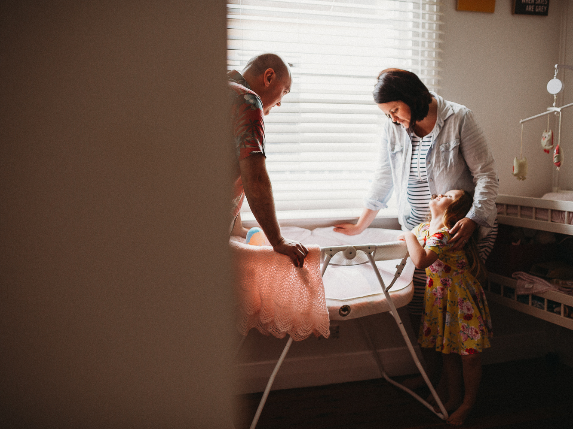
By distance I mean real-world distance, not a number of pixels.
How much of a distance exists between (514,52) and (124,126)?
245 cm

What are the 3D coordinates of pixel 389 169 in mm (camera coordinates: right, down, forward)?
(509, -225, 1831)

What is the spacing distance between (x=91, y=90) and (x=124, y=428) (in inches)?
12.0

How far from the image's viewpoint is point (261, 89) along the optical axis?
4.29 feet

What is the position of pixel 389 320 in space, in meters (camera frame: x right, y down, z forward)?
(0.54, 0.56, 1.95)

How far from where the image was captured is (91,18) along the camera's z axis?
302 mm

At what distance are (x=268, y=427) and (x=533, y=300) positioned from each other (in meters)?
1.31

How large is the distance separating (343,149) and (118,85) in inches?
66.0

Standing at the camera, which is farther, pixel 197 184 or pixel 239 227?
pixel 239 227

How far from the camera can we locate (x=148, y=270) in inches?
12.7

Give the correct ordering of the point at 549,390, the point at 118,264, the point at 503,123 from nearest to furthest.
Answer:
the point at 118,264
the point at 549,390
the point at 503,123

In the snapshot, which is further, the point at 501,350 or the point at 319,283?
the point at 501,350

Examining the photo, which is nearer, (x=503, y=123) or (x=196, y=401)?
(x=196, y=401)

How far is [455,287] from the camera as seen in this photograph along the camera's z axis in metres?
1.50

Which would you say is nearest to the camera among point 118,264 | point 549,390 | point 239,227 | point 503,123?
point 118,264

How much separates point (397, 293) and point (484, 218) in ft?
1.61

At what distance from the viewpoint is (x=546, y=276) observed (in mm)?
1679

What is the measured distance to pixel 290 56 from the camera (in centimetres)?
178

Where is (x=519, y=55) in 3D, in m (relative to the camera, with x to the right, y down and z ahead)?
(1.32, -0.90, 2.12)

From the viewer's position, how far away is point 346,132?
1.91m

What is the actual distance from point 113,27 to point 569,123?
265 cm

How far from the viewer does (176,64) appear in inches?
12.4

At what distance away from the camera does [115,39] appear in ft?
1.00
